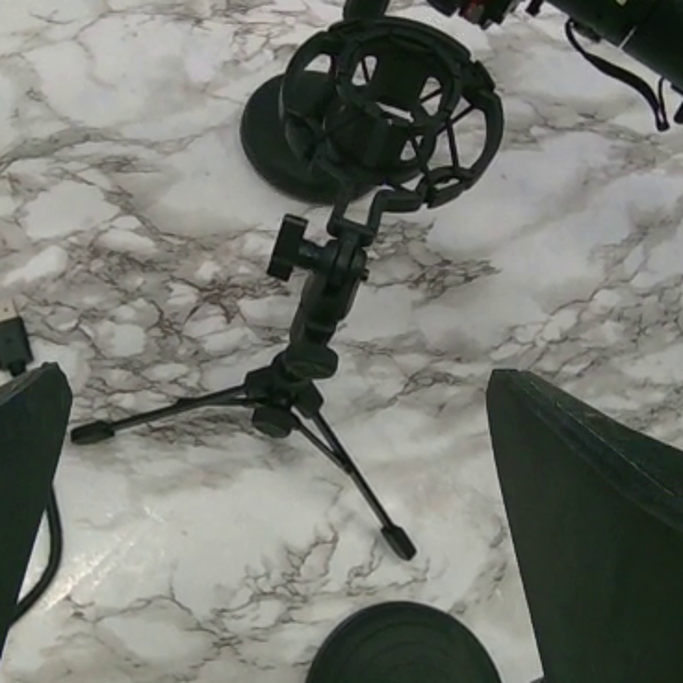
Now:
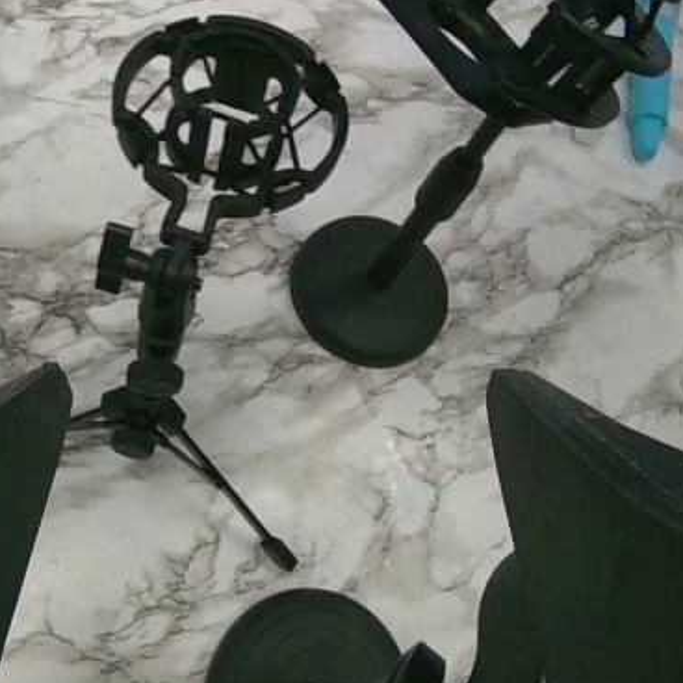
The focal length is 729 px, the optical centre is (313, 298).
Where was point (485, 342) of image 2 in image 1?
[625, 386]
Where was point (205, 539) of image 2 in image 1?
[323, 537]
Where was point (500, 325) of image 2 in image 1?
[643, 371]
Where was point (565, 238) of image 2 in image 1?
out of view
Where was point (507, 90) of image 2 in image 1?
moved
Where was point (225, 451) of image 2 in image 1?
[352, 456]
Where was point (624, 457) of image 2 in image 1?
on the gripper
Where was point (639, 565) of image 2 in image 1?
on the gripper
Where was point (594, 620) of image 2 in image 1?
on the gripper
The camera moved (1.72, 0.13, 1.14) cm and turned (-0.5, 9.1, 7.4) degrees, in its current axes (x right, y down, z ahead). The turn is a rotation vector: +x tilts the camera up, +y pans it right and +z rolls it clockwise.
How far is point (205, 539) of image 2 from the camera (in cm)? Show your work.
In image 1: (323, 537)
Lens distortion: small
With the camera's turn undone = (323, 537) rotated by (0.5, -9.1, -7.4) degrees = (238, 536)
Disparity in x = 238 − 205 = 33 px
Pixels from centre = 238 − 313 = -75 px
Depth = (focal length × move right − pixels from centre × move ahead) / disparity = (729 × 1.72 − (-75) × 1.14) / 33 = (1253.88 − (-85.5)) / 33 = 1339.38 / 33 = 40.6 cm
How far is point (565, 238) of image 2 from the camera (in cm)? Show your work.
In image 1: out of view, so can't triangulate
Depth ≈ 57.1 cm
